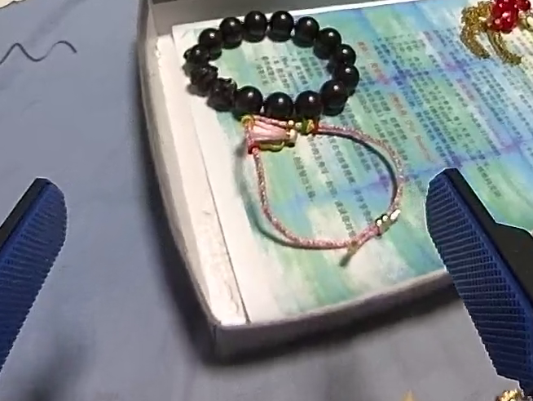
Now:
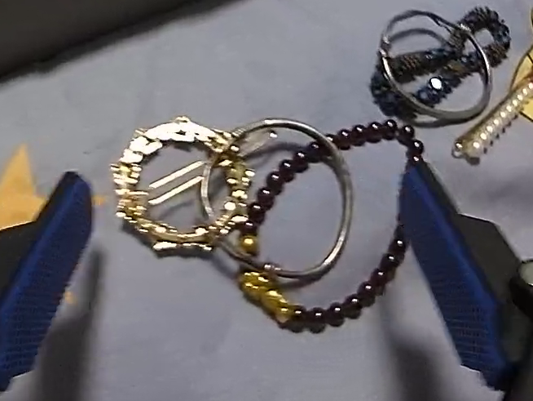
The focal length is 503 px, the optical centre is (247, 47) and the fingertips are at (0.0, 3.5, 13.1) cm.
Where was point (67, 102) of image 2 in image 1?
[443, 354]
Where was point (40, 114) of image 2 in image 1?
[421, 365]
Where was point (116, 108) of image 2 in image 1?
[483, 363]
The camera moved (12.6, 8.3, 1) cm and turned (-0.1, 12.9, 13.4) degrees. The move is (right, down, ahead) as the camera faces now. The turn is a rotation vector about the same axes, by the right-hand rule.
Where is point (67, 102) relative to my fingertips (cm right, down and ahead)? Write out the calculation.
In image 1: (443, 354)
Lens distortion: too large to triangulate
Depth ≈ 16.3 cm
Right of the camera ≈ -6.2 cm
Down from the camera ≈ 1.9 cm
From the fingertips = (right, down, depth) - fingertips = (-6.2, 1.9, 16.3) - (0.0, 3.5, 13.1) = (-6.2, -1.6, 3.2) cm
Would closing now pinch that exact spot? no
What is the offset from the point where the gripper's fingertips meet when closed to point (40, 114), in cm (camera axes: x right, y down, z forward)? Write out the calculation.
In image 1: (421, 365)
Lens distortion: too large to triangulate
Depth ≈ 15.8 cm
Right of the camera ≈ -7.0 cm
Down from the camera ≈ 2.3 cm
From the fingertips = (right, down, depth) - fingertips = (-7.0, 2.3, 15.8) - (0.0, 3.5, 13.1) = (-7.0, -1.2, 2.7) cm
Would closing now pinch that exact spot? no
